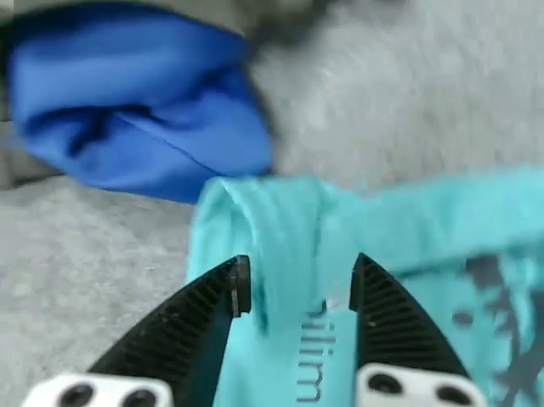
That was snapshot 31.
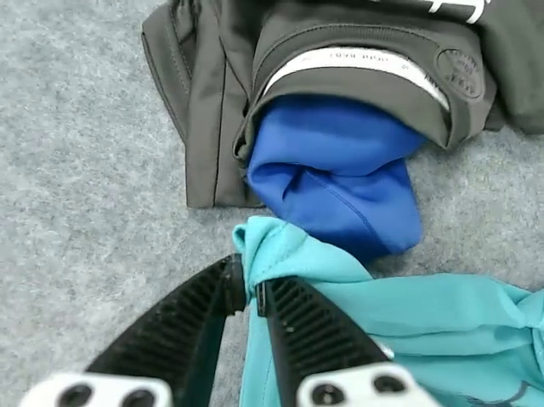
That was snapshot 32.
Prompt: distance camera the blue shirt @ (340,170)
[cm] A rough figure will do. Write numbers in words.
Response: nineteen centimetres

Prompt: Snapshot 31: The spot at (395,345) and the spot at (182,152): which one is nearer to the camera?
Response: the spot at (395,345)

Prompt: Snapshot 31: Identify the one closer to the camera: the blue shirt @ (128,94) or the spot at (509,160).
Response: the blue shirt @ (128,94)

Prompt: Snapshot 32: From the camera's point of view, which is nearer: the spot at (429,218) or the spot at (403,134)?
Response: the spot at (403,134)

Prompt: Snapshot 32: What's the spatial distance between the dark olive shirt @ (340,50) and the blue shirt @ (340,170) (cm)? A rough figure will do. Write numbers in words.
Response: six centimetres

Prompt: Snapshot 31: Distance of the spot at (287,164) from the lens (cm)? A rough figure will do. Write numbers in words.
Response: twenty centimetres

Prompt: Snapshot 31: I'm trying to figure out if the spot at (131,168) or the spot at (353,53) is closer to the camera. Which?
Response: the spot at (131,168)

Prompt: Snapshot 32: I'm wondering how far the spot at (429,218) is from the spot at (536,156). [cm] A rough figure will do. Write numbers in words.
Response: nine centimetres

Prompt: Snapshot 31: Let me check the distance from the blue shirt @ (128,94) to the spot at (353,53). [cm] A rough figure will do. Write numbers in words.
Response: twelve centimetres

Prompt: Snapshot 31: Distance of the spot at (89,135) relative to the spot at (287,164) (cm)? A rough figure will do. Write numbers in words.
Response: nine centimetres

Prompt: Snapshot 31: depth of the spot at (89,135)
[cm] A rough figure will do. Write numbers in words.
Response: fifteen centimetres

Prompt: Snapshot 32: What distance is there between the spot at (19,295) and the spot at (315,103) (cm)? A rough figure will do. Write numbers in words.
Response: seventeen centimetres

